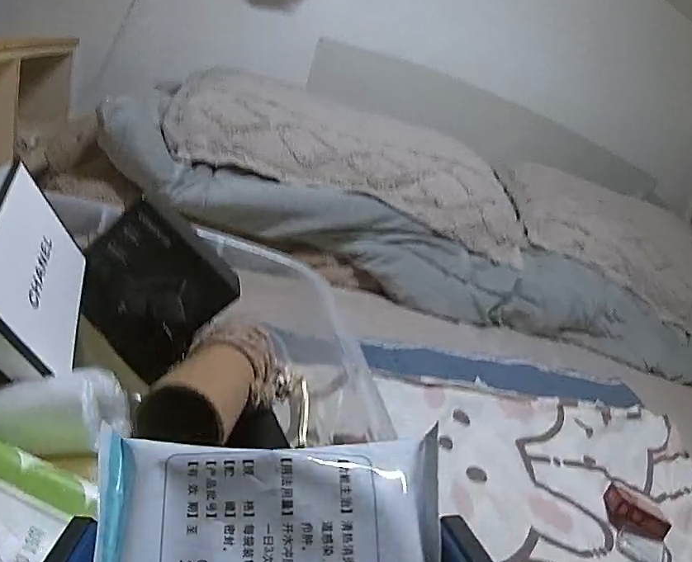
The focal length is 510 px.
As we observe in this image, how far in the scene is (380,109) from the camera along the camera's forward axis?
4.088 ft

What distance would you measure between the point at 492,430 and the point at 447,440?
77 millimetres

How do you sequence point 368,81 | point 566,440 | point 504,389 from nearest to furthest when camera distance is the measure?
point 566,440 < point 504,389 < point 368,81

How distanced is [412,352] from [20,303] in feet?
1.821

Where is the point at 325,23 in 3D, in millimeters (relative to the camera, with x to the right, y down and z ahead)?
(-24, -633, 1126)

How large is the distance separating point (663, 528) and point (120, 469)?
0.626 m

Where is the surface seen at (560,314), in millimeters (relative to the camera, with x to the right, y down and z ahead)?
(429, 49, 952)

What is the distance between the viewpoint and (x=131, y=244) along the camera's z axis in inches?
12.59

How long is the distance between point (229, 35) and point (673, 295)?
1218 millimetres

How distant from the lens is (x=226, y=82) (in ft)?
3.031

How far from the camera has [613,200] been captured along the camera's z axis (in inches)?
46.67

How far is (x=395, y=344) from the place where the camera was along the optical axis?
0.735m

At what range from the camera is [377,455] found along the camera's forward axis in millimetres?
107

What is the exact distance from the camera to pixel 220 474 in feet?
0.342

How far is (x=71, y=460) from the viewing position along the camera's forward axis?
189mm

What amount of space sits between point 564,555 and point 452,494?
14.3 cm

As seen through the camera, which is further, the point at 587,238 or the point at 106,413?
the point at 587,238

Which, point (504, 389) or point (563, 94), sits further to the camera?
point (563, 94)

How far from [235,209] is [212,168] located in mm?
83

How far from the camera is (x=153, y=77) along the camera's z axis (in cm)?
109.8

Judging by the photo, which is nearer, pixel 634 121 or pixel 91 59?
pixel 91 59

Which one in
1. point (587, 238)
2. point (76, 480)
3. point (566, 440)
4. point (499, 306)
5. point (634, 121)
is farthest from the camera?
point (634, 121)

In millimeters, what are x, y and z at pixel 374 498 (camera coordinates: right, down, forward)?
(7, 45, 100)
